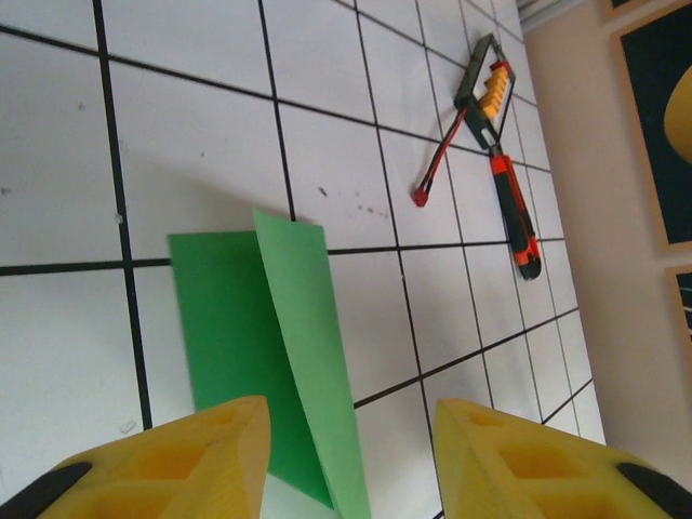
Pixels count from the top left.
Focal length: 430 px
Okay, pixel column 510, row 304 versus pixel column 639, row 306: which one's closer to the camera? Pixel column 510, row 304, it seems.
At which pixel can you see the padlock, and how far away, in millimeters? This photo doesn't show any padlock.
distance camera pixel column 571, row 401 It's 531 mm away.
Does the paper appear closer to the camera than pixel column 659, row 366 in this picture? Yes.
